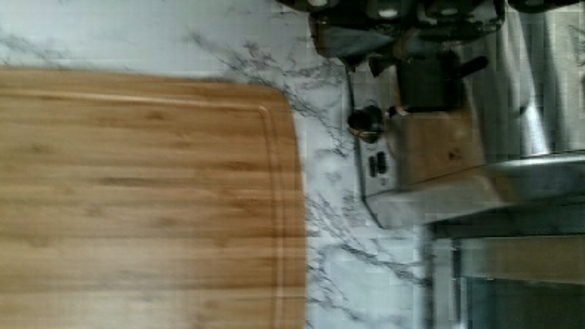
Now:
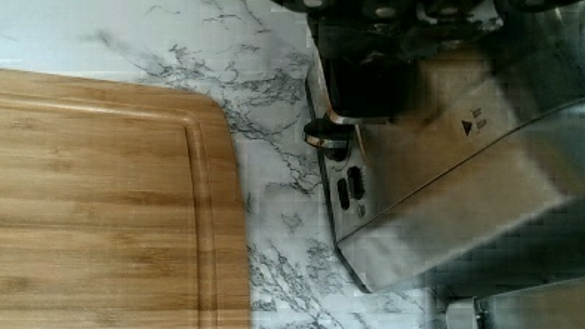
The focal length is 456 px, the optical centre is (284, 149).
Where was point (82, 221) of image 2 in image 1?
[200, 182]
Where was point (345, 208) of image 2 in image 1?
[372, 176]
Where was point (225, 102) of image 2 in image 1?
[286, 87]
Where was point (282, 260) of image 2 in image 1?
[325, 204]
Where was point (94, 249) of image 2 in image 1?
[209, 200]
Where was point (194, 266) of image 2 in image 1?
[271, 210]
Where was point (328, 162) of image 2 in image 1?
[361, 141]
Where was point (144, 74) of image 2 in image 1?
[227, 68]
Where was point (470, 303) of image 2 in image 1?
[449, 240]
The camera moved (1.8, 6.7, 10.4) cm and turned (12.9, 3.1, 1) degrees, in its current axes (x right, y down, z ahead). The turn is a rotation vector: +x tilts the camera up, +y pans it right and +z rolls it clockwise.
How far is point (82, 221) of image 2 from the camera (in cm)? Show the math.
Same point in image 1: (200, 182)
Lens distortion: small
Without the rotation = (200, 182) rotated by (-12.9, -3.1, -1) degrees = (171, 292)
Parallax in x = 171 - 82 = 89 px
Pixels from centre = 171 - 284 = -113 px
Depth = (focal length * move right - pixels from centre * move ahead) / parallax = (456 * 1.8 - (-113) * 10.4) / 89 = (820.8 - (-1175.2)) / 89 = 1996 / 89 = 22.4 cm
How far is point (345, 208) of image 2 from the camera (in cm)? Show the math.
Same point in image 1: (372, 176)
Lens distortion: small
Without the rotation = (372, 176) rotated by (-12.9, -3.1, -1) degrees = (351, 280)
Parallax in y = 280 - 208 = 72 px
Pixels from centre = 280 - 149 = 131 px
Depth = (focal length * move down - pixels from centre * move ahead) / parallax = (456 * 6.7 - 131 * 10.4) / 72 = (3055.2 - 1362.4) / 72 = 1692.8 / 72 = 23.5 cm
